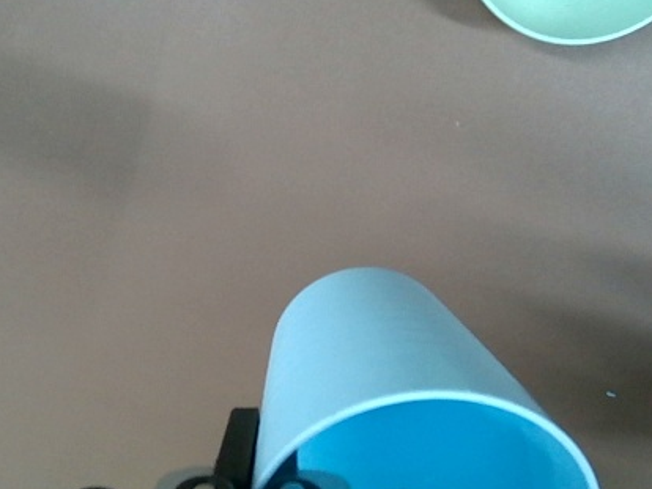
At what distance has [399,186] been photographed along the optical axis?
0.418m

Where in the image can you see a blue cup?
(400, 403)

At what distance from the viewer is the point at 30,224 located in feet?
1.439

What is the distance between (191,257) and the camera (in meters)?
0.443

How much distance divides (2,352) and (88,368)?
0.072 metres

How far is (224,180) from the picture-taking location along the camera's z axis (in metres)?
0.421

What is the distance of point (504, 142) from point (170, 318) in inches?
10.71

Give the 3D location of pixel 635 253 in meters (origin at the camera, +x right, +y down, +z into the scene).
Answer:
(0.214, 0.006, 0.430)

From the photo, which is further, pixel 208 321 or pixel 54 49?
pixel 208 321

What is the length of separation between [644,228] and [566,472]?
0.330 metres

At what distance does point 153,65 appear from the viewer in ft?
1.295

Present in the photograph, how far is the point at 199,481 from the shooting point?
121mm

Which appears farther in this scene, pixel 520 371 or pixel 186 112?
pixel 520 371

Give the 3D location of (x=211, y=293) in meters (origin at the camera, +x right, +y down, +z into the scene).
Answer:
(-0.085, 0.036, 0.453)

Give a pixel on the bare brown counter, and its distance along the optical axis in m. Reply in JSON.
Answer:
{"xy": [109, 169], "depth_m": 0.421}

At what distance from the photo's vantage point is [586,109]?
0.396m

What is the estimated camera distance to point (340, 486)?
0.416 feet

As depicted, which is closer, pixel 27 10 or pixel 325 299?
pixel 325 299

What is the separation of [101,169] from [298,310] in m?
0.284
